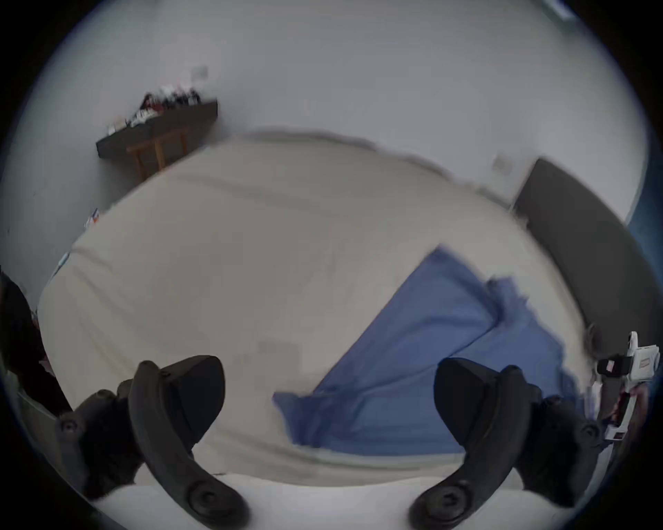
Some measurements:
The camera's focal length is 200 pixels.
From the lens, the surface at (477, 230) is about 60 cm away.
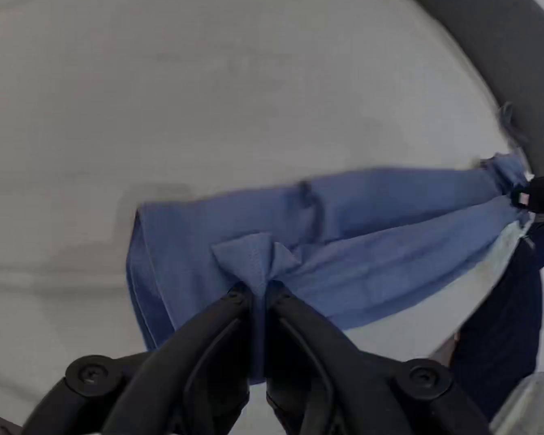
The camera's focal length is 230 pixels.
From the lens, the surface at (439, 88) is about 34 cm away.
